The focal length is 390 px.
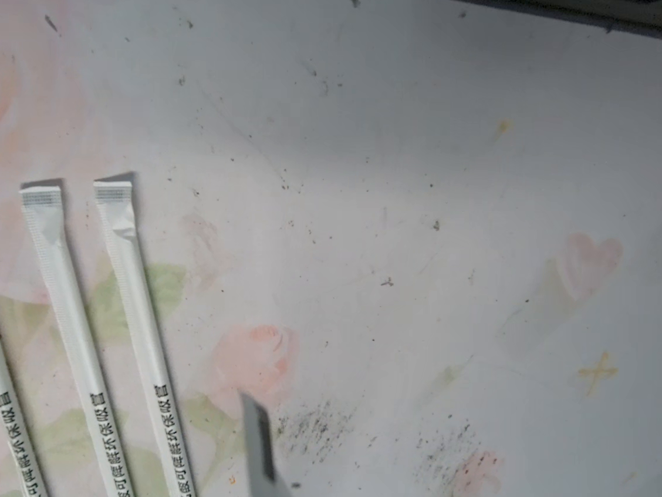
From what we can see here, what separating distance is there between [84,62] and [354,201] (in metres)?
0.11

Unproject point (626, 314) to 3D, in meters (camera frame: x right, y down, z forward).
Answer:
(0.159, 0.036, 0.244)

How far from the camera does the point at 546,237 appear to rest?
214 millimetres

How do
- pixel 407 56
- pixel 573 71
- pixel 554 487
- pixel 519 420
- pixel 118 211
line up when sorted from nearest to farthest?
pixel 118 211, pixel 407 56, pixel 573 71, pixel 519 420, pixel 554 487

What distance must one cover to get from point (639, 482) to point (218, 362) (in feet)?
0.99

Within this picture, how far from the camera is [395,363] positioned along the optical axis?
0.670 ft

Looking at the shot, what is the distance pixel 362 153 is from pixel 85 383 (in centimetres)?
15.1

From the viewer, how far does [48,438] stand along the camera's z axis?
0.15m

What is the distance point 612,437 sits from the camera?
269 mm

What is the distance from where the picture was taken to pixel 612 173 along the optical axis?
0.22 metres

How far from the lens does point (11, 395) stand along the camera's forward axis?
0.469ft

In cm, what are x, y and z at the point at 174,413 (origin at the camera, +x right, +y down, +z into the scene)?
(-7.4, 7.3, 17.0)

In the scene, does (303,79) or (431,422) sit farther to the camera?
(431,422)

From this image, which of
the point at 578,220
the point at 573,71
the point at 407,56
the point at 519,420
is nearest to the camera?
the point at 407,56

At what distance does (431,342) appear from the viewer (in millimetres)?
208

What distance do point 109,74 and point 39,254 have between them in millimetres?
69

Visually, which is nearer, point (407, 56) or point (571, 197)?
point (407, 56)

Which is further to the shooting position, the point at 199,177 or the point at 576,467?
the point at 576,467

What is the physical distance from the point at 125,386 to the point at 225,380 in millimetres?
45

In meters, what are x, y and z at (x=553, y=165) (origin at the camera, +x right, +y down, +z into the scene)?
(0.098, -0.033, 0.205)

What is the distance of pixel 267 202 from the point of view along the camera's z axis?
6.51 inches

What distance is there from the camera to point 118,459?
0.17 metres

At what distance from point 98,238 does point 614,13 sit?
216 mm
